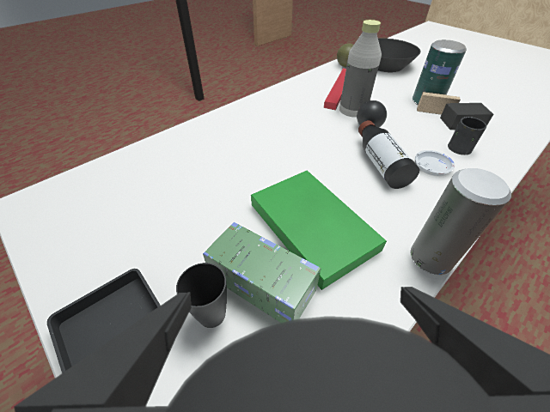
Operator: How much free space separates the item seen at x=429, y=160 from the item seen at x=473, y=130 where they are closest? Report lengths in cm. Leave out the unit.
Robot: 3.4
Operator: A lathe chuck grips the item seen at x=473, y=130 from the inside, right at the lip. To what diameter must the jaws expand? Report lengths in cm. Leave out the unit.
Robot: 3.7
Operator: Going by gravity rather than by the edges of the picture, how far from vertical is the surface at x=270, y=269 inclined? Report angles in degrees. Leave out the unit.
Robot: 90
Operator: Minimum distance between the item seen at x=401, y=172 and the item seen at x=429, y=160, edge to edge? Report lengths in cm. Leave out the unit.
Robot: 3.1
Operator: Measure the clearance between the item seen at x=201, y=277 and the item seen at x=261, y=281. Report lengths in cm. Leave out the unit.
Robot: 1.2
